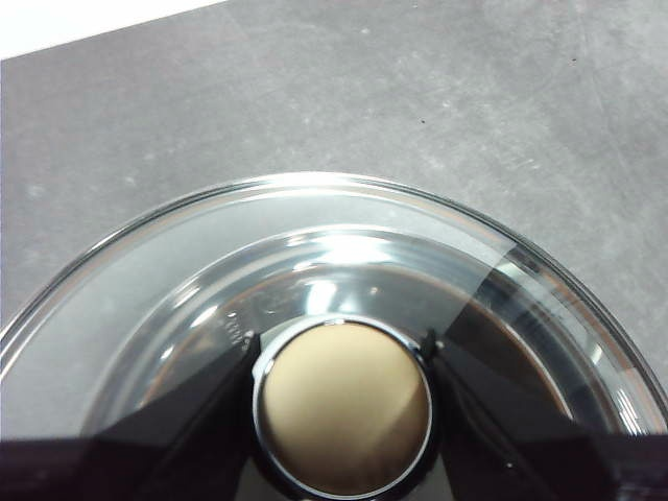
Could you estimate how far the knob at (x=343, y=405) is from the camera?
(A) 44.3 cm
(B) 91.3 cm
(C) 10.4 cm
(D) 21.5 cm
C
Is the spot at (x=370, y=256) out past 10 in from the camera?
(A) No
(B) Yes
A
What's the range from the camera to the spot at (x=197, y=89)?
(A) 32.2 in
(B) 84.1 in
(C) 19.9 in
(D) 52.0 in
C
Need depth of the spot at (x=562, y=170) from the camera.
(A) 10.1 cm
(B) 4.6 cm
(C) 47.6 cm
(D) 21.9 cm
C
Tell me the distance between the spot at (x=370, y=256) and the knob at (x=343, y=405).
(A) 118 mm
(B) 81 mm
B
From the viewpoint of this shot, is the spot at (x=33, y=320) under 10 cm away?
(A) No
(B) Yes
A
